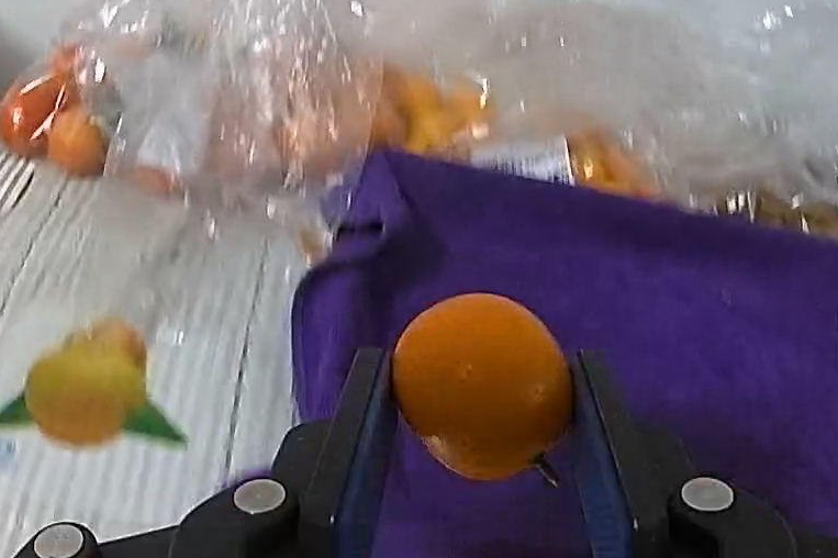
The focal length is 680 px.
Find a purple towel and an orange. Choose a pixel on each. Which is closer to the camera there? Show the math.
Purple towel: at (762, 343), depth ~ 36.0 cm
Orange: at (481, 377), depth ~ 10.6 cm
Depths: 10.6 < 36.0
Closer: orange
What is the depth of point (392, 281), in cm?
32.1
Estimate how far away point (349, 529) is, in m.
0.076
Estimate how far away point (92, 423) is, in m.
0.233
